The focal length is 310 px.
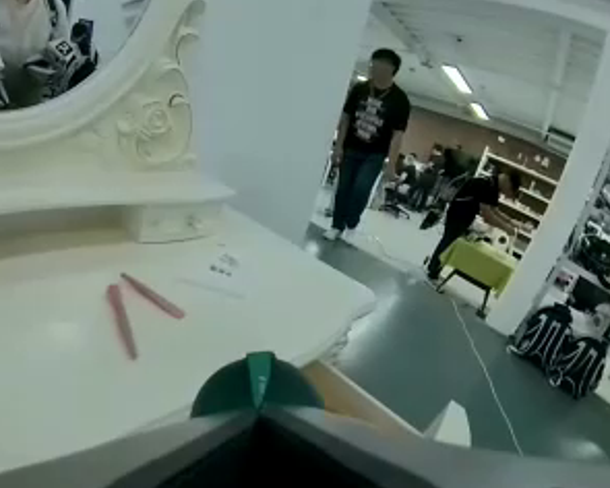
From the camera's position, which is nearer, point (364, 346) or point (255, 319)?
point (255, 319)

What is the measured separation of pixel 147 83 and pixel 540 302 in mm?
2861

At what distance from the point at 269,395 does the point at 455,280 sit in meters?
3.628

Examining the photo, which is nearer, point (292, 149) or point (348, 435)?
point (348, 435)

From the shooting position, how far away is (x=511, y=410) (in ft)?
4.927

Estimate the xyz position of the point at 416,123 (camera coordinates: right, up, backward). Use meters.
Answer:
(1.973, 2.091, -5.250)

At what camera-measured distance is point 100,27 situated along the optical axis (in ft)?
1.222

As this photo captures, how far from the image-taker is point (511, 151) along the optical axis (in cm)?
482.1

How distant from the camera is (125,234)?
1.570 ft

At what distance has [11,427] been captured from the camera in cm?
15.7

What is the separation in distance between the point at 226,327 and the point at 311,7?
0.776 metres

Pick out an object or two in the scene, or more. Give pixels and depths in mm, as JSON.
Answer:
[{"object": "sticks", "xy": [120, 319], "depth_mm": 308}]

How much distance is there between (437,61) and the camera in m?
3.997

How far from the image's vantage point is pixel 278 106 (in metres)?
0.751

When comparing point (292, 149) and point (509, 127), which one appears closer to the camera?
point (292, 149)

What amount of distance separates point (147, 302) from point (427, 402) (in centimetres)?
151.9

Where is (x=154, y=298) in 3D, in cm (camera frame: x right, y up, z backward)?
(-18.6, -6.9, -35.6)

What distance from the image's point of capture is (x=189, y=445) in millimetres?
72
